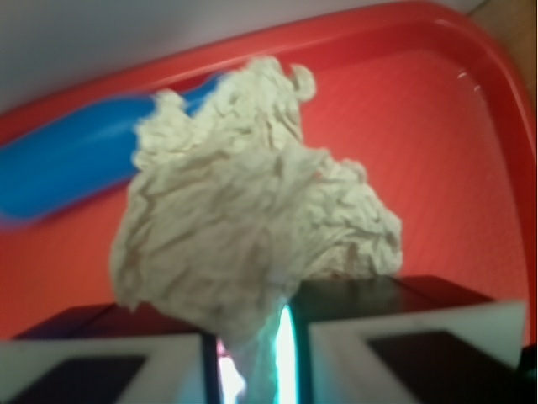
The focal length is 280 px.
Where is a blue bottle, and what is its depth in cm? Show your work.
Location: (67, 164)
Opposite edges: (57, 119), (90, 194)
Size in pixels = √((90 - 57)² + (194 - 119)²) = 82 px
Actual size ≈ 3.4 cm
Distance from the camera = focal length · actual size / size in pixels = 280 · 3.4 / 82 = 11.6 cm
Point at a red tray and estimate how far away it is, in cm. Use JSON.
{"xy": [437, 126], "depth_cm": 13.4}
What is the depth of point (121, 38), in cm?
10.6
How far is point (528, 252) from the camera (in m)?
0.14
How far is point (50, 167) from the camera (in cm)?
10.7
